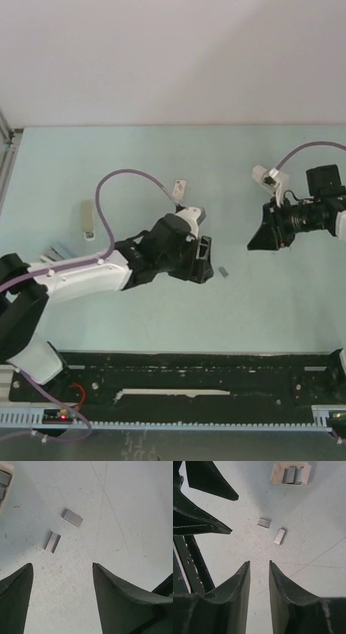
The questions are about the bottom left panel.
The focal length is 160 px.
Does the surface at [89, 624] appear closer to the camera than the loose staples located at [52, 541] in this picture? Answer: nope
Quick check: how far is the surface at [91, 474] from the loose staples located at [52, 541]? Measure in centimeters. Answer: ~10.8 centimeters
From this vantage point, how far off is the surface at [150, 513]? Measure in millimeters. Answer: Close to 282 millimeters.
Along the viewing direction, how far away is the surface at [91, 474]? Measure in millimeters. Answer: Looks like 219 millimeters.
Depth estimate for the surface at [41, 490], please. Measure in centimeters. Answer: Estimated at 18.8 centimeters.
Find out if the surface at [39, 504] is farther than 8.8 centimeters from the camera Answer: yep
